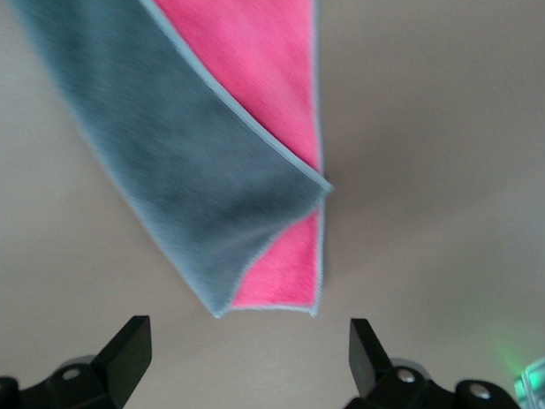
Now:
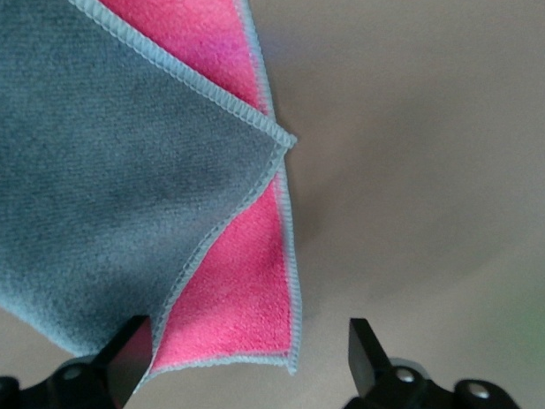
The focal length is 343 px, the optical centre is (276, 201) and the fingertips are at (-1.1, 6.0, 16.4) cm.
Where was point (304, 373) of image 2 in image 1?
[321, 316]
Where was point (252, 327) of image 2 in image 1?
[289, 289]
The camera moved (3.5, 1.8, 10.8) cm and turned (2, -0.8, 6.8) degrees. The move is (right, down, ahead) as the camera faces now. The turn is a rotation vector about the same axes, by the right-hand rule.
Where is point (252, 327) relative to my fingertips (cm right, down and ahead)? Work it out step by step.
In image 1: (289, 289)
Lens distortion: small
With the camera's turn undone = (289, 289) rotated by (-2, 0.8, -6.8) degrees = (305, 299)
Shift in x = 305 - 252 = 53 px
Pixels from centre = 305 - 276 = 29 px
Depth = (focal length · move right - pixels from centre · move ahead) / shift = (343 · 3.5 - 29 · 10.8) / 53 = (1200.5 - 313.2) / 53 = 887.3 / 53 = 16.7 cm
Right of the camera = (x - centre x) · depth / focal length = (252 - 276) · 16.7 / 343 = -1.2 cm
Down from the camera = (y - centre y) · depth / focal length = (327 - 201) · 16.7 / 343 = 6.1 cm
From the fingertips = (right, down, depth) - fingertips = (-1.2, 6.1, 16.7) - (-1.1, 6.0, 16.4) = (-0.1, 0.1, 0.3) cm
Between the fingers? yes
